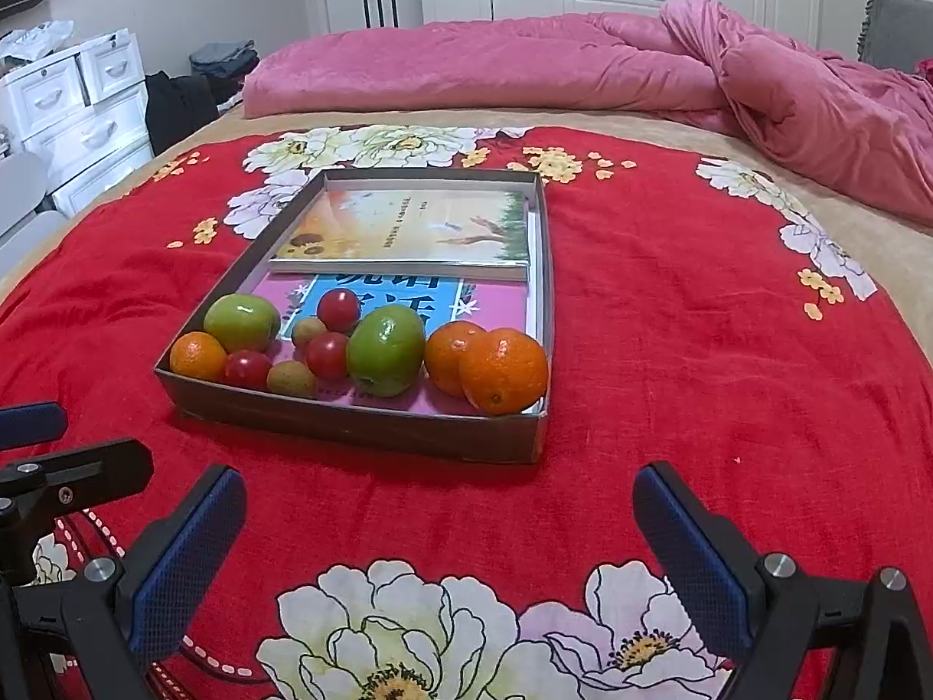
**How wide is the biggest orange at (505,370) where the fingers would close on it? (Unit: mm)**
approximately 40 millimetres

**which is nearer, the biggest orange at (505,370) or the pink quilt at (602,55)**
the biggest orange

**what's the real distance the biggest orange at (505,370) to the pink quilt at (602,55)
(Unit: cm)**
approximately 74.2 centimetres

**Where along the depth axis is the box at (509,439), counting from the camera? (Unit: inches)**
approximately 8.5 inches

